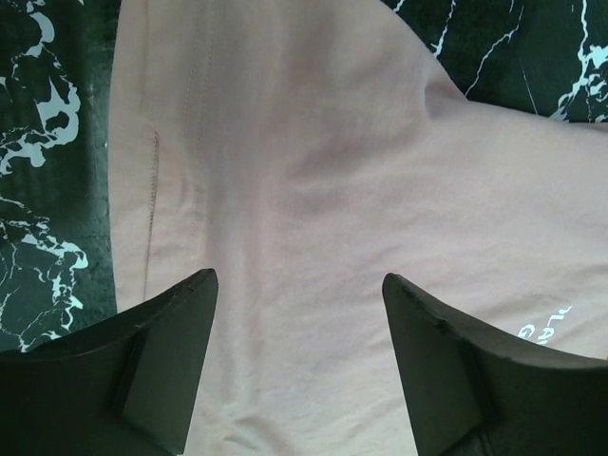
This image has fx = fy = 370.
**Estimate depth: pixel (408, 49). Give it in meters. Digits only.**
0.156

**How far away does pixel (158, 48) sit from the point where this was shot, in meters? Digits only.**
0.149

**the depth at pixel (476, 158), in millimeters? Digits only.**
195

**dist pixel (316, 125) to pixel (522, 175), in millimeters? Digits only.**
122

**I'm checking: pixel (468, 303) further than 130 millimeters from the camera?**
yes

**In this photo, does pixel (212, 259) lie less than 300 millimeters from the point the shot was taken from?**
yes

